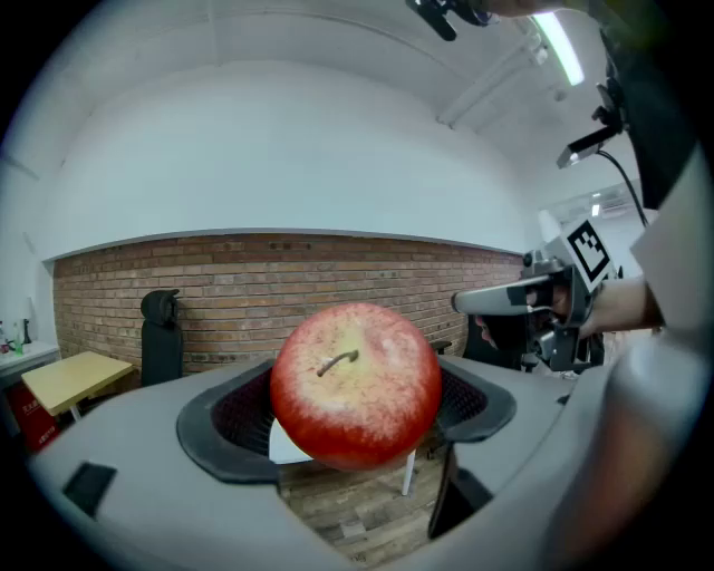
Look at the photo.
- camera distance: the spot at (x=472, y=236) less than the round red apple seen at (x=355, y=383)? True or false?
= False.
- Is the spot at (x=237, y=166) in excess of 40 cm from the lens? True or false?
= True.
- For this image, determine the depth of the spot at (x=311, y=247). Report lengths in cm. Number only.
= 88.8
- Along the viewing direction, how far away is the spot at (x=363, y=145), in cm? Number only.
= 85.3
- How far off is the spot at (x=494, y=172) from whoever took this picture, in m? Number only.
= 1.447
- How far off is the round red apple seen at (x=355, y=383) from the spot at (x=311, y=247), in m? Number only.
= 0.897
